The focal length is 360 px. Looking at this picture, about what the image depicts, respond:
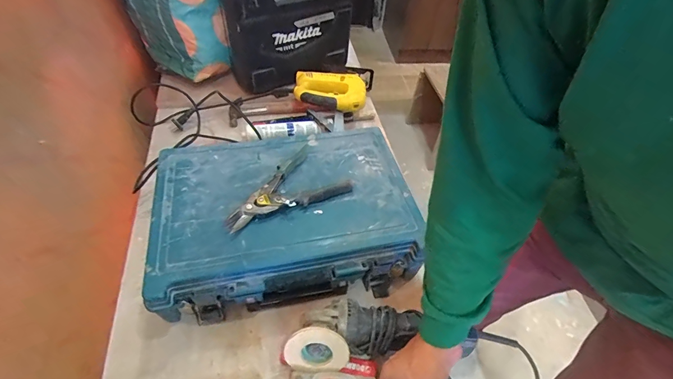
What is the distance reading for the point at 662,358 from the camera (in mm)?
440

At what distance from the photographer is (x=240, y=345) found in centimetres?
60.6

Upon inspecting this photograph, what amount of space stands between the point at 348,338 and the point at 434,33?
84.22 inches

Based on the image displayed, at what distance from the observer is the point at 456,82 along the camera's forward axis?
13.59 inches

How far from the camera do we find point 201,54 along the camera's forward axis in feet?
3.34

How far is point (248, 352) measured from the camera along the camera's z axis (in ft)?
1.97

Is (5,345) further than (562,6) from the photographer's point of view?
Yes

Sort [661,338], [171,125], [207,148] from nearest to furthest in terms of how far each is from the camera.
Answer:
[661,338]
[207,148]
[171,125]

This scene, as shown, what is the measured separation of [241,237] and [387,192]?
0.929 ft

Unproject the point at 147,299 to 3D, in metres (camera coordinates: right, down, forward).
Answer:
(-0.277, 0.161, 0.520)

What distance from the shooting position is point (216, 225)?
0.62m

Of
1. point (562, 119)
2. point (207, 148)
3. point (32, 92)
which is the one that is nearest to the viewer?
point (562, 119)

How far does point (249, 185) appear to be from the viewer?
0.68 meters

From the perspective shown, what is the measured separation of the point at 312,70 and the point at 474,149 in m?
0.76

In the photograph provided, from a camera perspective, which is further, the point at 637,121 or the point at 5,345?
the point at 5,345

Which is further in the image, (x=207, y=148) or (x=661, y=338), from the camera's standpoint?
(x=207, y=148)

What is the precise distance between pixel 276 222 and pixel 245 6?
1.847ft

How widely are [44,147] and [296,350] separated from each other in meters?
0.53

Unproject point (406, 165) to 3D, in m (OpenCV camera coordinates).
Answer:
(0.336, -0.117, 1.709)

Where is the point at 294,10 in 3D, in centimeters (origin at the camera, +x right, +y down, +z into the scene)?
(-10.9, -46.6, 92.8)

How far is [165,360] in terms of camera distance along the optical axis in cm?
58.3

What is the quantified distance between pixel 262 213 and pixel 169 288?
0.602 ft

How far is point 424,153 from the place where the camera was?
1.78m
